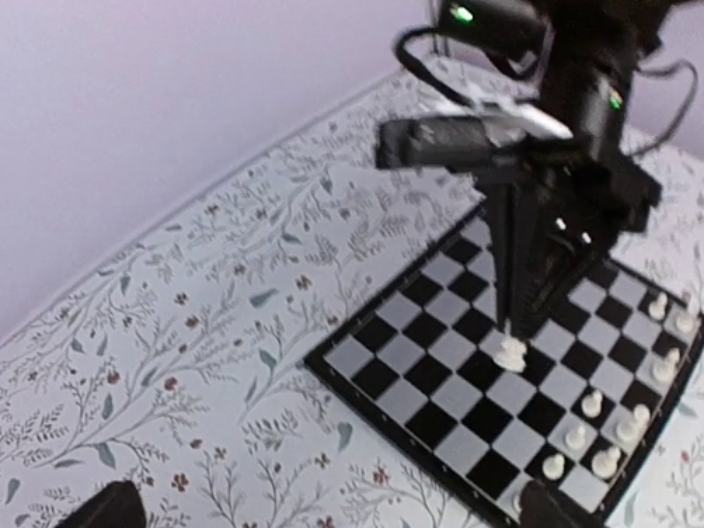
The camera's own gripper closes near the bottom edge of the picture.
1. Q: lateral offset of the white pawn at [658, 308] from the end effector's fingertips. Use a full sentence.
The lateral move that lines the hand up with the white pawn at [658, 308] is 0.301m right.
2. You're trying to reach the board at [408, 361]. Move left or right? Use a full sentence.
Compared with the jaws, the board is off to the right.
3. Along the approach axis only, how far from the fingertips to the white pawn at [658, 308]? Use a full sentence.
The remaining forward travel before the fingers are even with the white pawn at [658, 308] is 0.256m.
4. Would the gripper still be short of the board after advancing 0.2m in the direction it points? (Y/N)
Y
